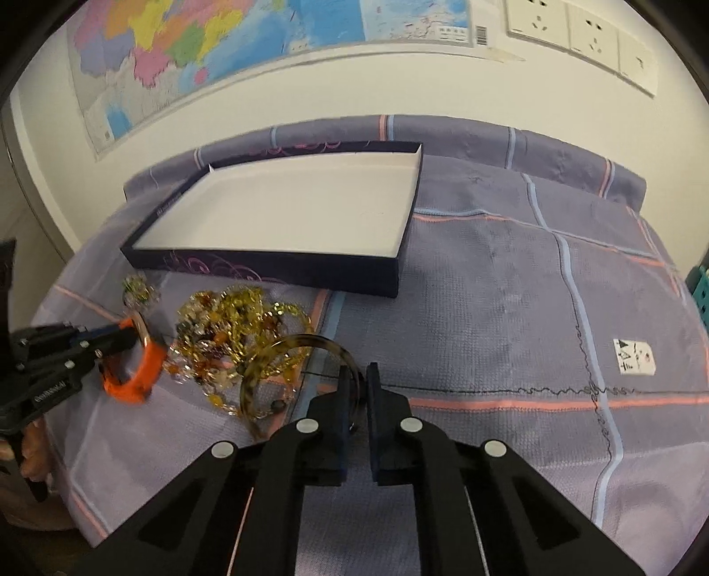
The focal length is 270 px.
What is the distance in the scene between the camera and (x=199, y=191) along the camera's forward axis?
1.007 feet

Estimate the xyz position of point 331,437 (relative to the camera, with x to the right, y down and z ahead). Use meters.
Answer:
(-0.007, 0.037, 0.071)

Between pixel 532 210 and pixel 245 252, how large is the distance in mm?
240

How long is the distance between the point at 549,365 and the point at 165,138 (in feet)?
2.201

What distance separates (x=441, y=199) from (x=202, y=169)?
32.5cm

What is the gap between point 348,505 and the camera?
9.3cm

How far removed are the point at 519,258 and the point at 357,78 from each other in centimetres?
31.0

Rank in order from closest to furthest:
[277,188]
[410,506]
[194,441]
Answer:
[410,506] < [194,441] < [277,188]

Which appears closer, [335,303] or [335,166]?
[335,303]

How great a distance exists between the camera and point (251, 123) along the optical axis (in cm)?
34.3

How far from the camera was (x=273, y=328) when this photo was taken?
147 mm

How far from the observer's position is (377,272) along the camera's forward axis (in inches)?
5.75

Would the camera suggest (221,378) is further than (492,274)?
No

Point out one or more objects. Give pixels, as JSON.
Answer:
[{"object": "tortoiseshell bangle", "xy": [292, 354]}, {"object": "small white label", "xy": [633, 356]}]

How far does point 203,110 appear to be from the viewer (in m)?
0.325

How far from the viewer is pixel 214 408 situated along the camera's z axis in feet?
0.422

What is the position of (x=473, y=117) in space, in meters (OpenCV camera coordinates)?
(0.156, -0.251, 0.270)

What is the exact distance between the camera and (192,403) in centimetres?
13.1
